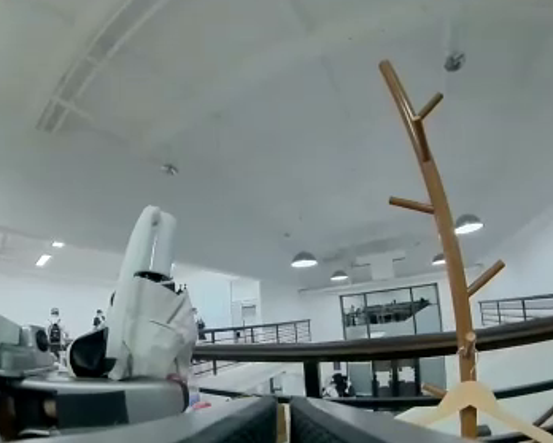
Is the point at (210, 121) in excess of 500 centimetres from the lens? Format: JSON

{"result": false}

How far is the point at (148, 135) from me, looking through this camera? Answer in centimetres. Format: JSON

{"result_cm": 310.1}

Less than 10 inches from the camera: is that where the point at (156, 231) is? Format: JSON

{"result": true}

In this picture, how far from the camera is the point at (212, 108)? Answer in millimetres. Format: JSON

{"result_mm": 2934}

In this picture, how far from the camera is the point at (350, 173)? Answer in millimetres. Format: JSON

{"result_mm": 4085}

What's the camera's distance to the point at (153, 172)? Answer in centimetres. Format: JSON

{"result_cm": 364.4}

